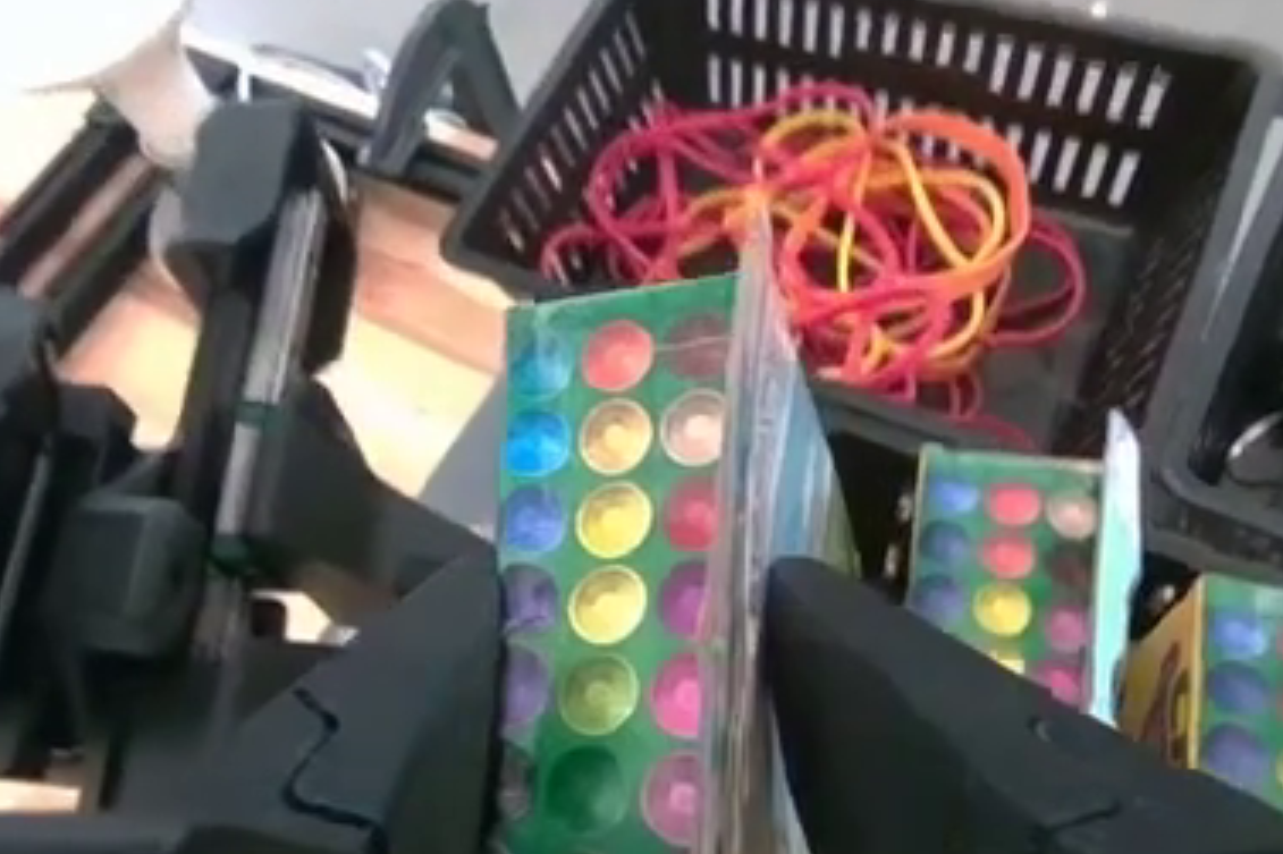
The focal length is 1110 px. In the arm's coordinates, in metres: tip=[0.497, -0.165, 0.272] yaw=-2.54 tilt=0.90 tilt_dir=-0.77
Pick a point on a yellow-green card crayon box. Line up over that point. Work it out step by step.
Yellow-green card crayon box: pixel (648, 471)
Where the gripper would land: (658, 596)
Error right in the image: about 0.001 m
Error up in the image: about 0.007 m
Image right, in the arm's axes = (cos(yaw), sin(yaw)) = (cos(-2.54), sin(-2.54)) = (-0.824, -0.566)
Image up, in the arm's axes = (-sin(yaw), cos(yaw)) = (0.566, -0.824)
Move = error right * image right + error up * image up = 0.001 * (-0.824, -0.566) + 0.007 * (0.566, -0.824) = (0.003, -0.006) m
Target = tip + move = (0.497, -0.165) + (0.003, -0.006) = (0.500, -0.171) m
Length of the move = sqrt(0.003^2 + (-0.006)^2) = 0.007 m
Lined up before moving (within 0.02 m)? 0.007 < 0.02, so yes
